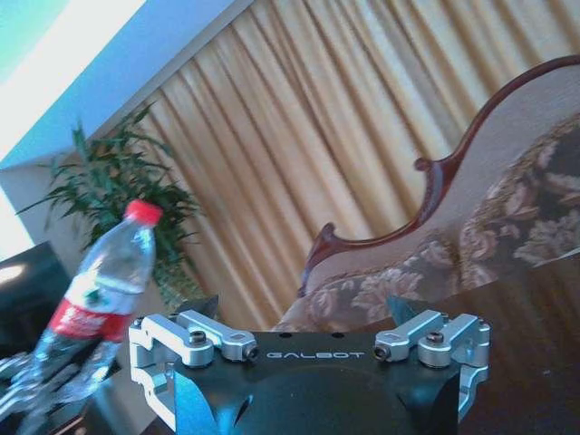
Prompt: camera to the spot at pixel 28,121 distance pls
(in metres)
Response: 2.13m

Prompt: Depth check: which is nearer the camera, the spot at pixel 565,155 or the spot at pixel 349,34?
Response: The spot at pixel 565,155

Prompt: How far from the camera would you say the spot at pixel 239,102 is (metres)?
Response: 2.49m

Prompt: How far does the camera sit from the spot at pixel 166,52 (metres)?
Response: 2.23m

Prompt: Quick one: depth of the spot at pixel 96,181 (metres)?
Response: 2.20m

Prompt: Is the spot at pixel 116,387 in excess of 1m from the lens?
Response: Yes

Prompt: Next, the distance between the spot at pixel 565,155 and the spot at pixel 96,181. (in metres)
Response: 2.36m

